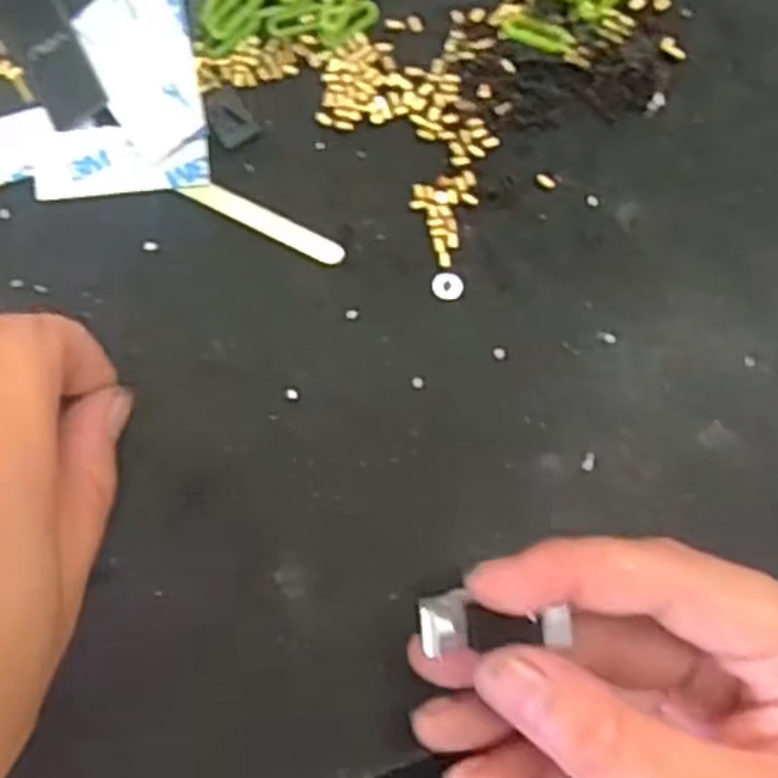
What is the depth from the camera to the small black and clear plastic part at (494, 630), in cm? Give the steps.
Opposite edges: (417, 625), (571, 612)
Real span across the view ≈ 4.0 cm
Apparent span = √((571 − 417)² + (625 − 612)²) = 155 px
Focal length ≈ 880 px
Distance from the camera = focal length × real span ÷ apparent span = 880 × 4.0 ÷ 155 = 22.7 cm
